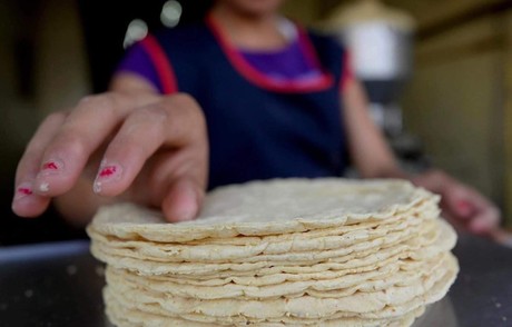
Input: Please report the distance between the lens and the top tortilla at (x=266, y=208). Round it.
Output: Roughly 37 cm.
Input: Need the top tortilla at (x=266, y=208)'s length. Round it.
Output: Roughly 15 cm.
